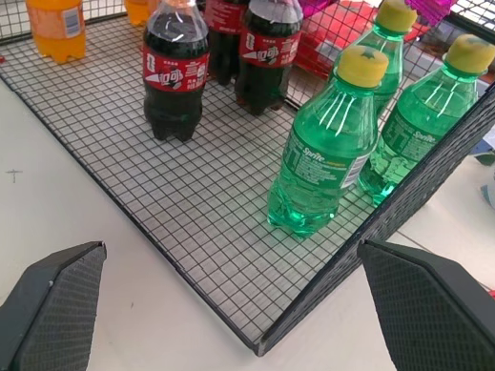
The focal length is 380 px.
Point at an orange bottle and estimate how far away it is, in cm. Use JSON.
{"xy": [56, 19], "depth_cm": 40.8}
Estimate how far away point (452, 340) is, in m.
0.066
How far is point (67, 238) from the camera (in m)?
0.306
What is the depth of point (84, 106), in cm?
41.5
